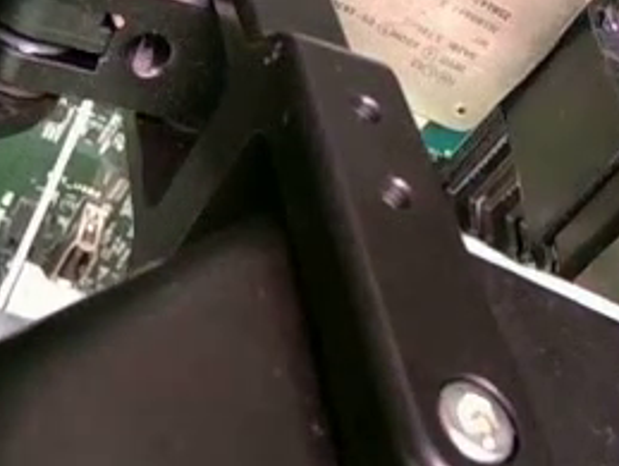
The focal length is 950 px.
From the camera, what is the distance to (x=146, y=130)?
4.55 inches

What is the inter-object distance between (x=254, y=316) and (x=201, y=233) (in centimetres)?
2.9

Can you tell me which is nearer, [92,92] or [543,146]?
[92,92]

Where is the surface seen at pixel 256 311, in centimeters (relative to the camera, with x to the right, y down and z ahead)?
(-0.4, 0.6, 7.7)

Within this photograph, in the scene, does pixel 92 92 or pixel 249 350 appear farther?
pixel 92 92

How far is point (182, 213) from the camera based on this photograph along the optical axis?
105 mm

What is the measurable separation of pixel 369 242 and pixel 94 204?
0.16 metres

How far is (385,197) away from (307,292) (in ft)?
0.04

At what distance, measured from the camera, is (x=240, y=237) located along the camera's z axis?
0.273ft

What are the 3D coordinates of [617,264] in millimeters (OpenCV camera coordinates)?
(39, 4, 118)

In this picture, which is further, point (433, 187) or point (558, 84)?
point (558, 84)

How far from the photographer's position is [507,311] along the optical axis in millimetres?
90

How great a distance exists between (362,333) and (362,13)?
8.7cm

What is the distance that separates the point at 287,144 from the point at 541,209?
6.7cm

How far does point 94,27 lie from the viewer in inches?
4.21

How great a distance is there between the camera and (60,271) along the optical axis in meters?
0.24

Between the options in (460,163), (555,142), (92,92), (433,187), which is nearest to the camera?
(433,187)

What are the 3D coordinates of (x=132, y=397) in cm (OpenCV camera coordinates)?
(-1.2, 1.1, 6.6)

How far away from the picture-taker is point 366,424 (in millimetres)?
68

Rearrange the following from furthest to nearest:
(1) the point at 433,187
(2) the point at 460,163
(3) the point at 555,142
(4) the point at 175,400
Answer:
1. (2) the point at 460,163
2. (3) the point at 555,142
3. (1) the point at 433,187
4. (4) the point at 175,400

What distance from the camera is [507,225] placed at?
0.703 feet

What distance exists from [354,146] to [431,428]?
0.03 m

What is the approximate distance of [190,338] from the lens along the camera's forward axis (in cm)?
7.2
